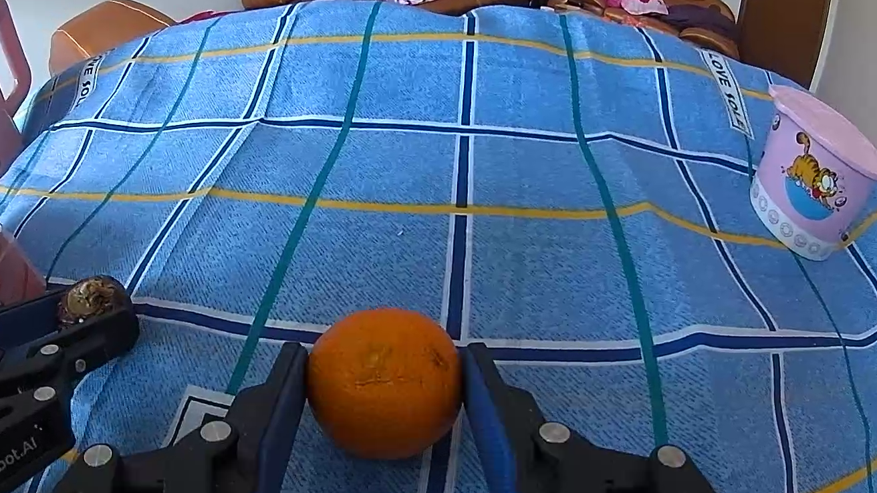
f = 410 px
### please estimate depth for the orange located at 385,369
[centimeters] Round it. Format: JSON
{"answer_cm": 10}

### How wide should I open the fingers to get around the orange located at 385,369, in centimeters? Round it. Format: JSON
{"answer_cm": 4}

